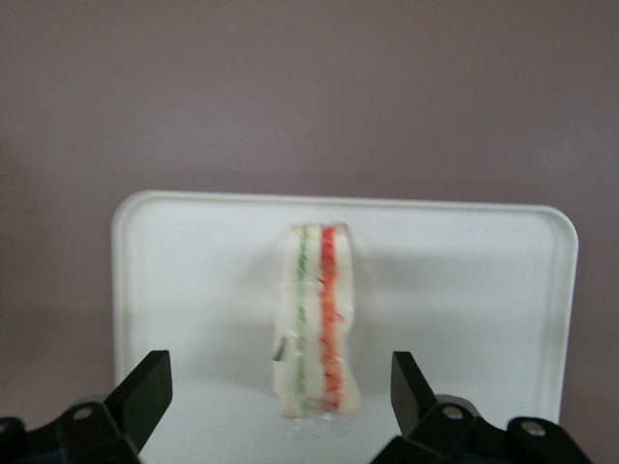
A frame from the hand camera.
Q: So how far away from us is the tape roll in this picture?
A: This image doesn't seem to have a tape roll in it.
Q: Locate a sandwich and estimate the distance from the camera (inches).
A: (319, 324), 11.7 in
